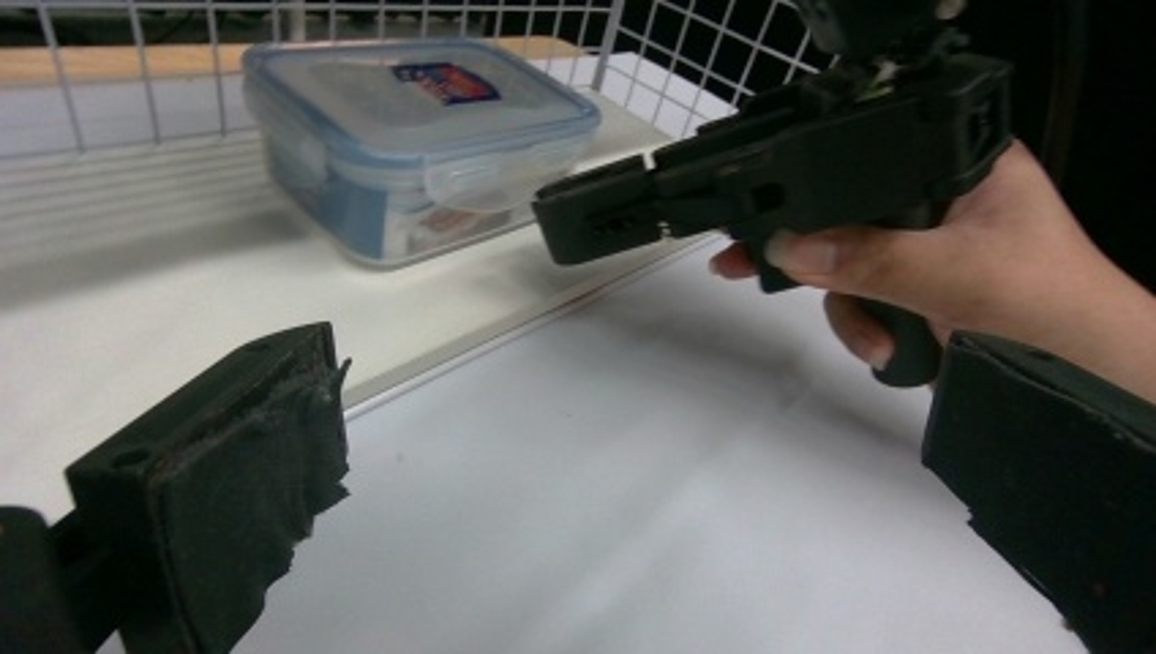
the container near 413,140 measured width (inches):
5.1
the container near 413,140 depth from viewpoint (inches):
7.8
